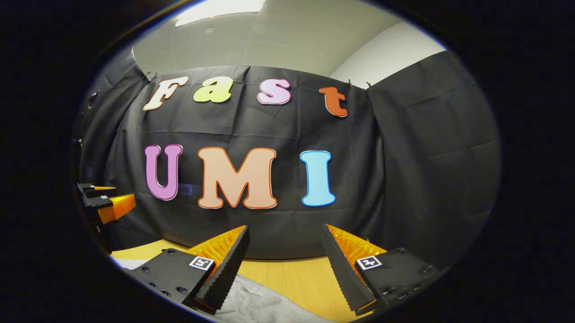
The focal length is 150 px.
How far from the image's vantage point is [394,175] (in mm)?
698

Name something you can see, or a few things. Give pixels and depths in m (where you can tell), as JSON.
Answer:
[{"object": "garment", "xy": [256, 300]}, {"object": "table", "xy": [296, 273], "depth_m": 0.456}]

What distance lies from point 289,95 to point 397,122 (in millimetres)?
727

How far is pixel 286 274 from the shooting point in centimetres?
45.0

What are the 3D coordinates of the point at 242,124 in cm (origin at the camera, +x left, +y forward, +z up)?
(23.1, 68.7, 23.4)

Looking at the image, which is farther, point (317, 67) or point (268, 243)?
point (317, 67)

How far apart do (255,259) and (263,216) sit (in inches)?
11.45

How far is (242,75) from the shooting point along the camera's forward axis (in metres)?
0.72

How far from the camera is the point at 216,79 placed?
66.1 cm

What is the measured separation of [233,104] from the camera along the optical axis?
68.0 cm

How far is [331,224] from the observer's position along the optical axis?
62.9 cm

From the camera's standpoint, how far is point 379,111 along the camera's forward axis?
0.85m

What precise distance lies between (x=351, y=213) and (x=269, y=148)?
57.2cm

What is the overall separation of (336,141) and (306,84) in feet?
1.63

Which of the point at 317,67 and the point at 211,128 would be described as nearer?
the point at 211,128

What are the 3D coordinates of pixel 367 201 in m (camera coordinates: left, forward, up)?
(-0.447, 0.702, -0.230)

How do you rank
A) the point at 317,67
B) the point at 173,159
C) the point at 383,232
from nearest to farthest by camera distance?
the point at 173,159
the point at 383,232
the point at 317,67

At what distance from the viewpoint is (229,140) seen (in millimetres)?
658
